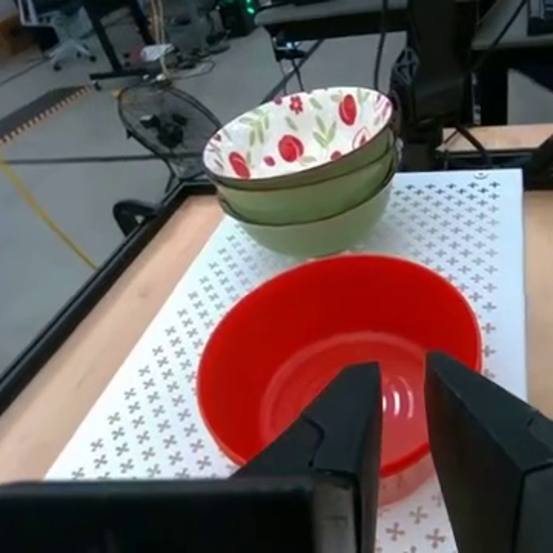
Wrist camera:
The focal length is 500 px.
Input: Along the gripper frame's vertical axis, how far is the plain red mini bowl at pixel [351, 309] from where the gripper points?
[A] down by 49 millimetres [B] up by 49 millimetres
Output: A
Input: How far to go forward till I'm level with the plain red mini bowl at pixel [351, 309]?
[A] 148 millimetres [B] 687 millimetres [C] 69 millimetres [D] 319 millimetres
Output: A
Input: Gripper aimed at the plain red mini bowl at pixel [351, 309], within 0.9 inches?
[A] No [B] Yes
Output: A
